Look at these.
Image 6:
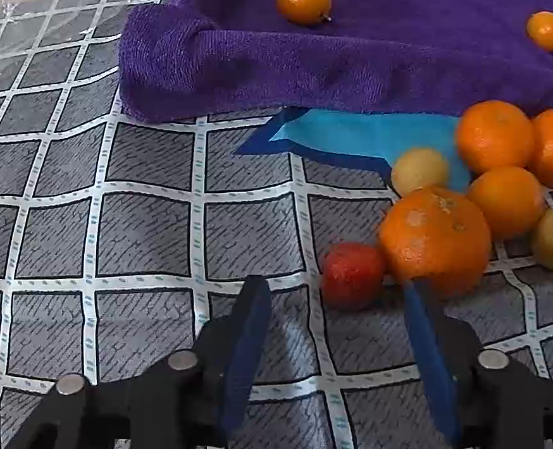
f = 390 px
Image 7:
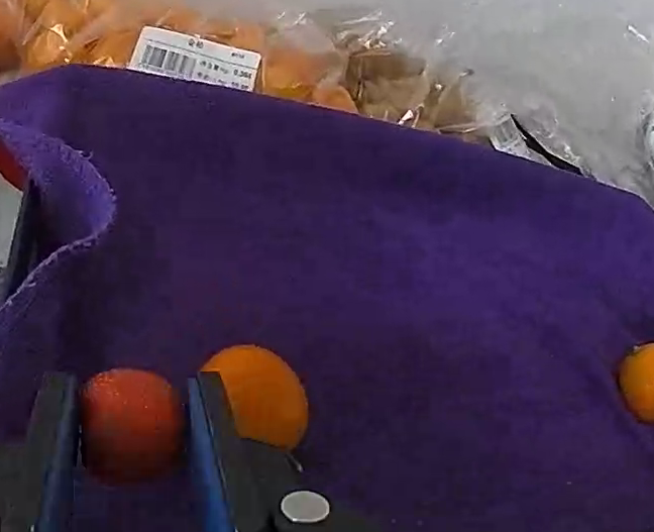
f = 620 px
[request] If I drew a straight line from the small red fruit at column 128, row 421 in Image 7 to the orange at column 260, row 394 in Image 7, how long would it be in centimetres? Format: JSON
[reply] {"estimate_cm": 5.2}
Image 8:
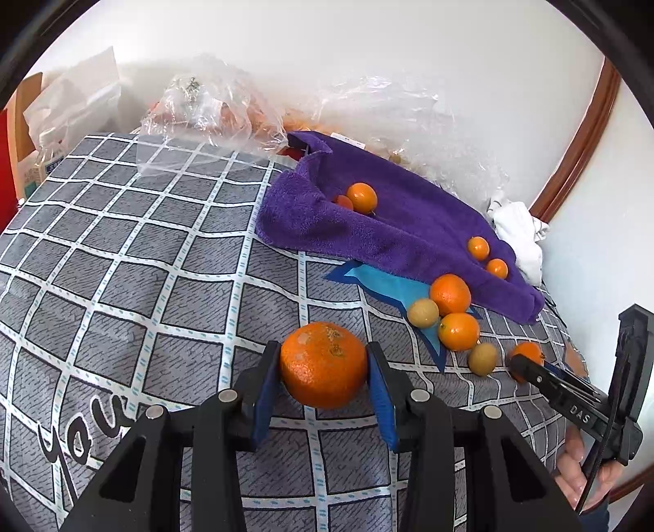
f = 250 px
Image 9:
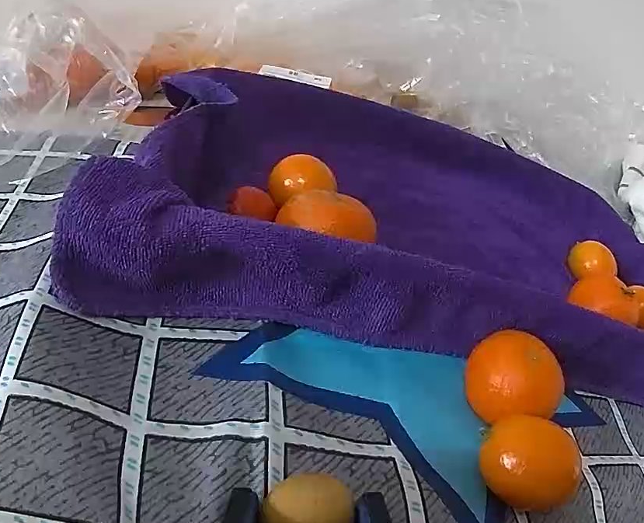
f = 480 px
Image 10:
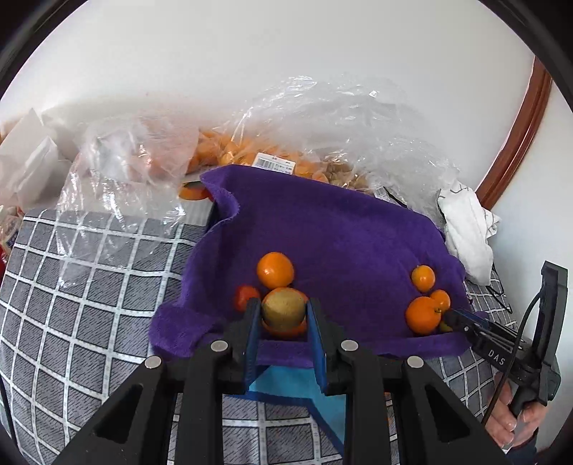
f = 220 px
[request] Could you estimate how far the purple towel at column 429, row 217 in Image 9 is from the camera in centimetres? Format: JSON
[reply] {"estimate_cm": 27.7}
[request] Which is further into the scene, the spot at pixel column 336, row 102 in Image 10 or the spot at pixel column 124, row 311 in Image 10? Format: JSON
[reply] {"estimate": "spot at pixel column 336, row 102 in Image 10"}
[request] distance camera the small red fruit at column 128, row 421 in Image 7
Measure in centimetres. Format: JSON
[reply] {"estimate_cm": 10.4}
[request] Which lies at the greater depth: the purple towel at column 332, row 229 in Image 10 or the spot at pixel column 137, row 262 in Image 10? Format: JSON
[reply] {"estimate": "purple towel at column 332, row 229 in Image 10"}
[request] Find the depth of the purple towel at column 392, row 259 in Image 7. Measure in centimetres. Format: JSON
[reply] {"estimate_cm": 25.4}
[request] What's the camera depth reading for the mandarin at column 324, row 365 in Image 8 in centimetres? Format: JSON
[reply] {"estimate_cm": 9.6}
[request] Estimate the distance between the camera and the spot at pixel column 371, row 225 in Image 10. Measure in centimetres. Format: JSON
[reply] {"estimate_cm": 29.7}
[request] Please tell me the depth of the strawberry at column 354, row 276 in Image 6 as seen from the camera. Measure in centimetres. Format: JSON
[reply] {"estimate_cm": 12.2}
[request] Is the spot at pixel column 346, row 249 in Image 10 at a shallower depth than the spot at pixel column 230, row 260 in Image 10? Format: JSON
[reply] {"estimate": false}
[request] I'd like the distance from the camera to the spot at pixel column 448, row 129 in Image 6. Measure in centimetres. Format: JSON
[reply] {"estimate_cm": 17.8}
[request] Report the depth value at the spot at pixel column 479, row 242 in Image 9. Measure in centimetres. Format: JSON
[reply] {"estimate_cm": 27.4}
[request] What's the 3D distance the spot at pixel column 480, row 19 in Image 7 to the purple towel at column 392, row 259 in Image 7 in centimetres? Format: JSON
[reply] {"estimate_cm": 17.8}
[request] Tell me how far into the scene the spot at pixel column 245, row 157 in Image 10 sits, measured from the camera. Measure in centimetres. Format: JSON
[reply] {"estimate_cm": 29.0}
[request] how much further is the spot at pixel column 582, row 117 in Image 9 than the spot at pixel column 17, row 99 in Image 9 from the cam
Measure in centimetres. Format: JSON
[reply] {"estimate_cm": 18.7}
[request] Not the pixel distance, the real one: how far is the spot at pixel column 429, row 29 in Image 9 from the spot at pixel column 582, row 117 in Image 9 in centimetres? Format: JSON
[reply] {"estimate_cm": 17.3}
